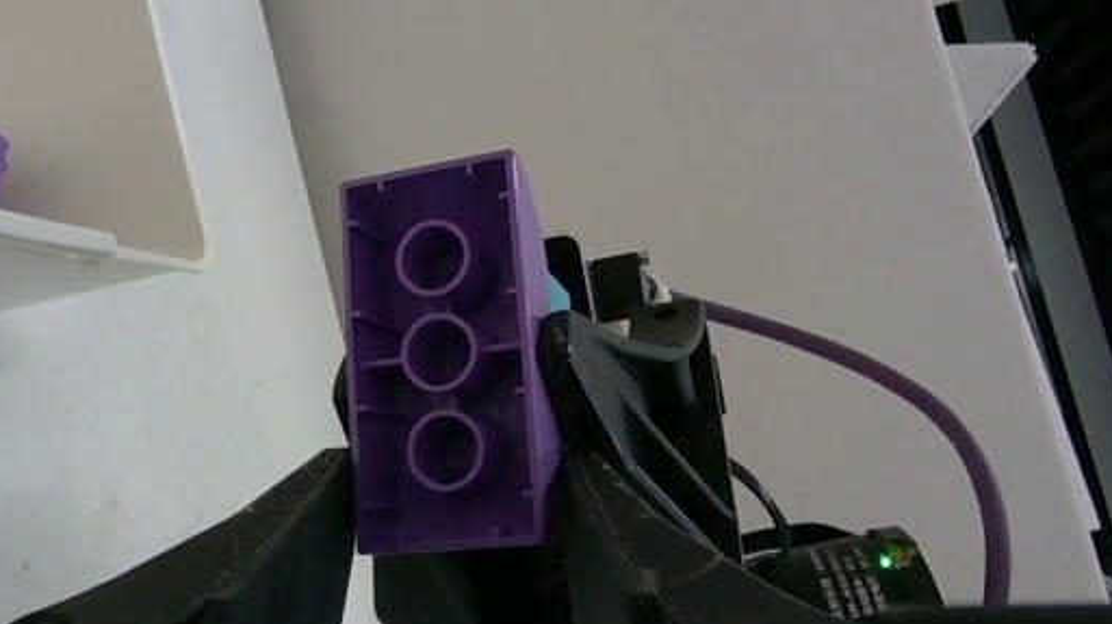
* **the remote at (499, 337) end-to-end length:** No remote in this image
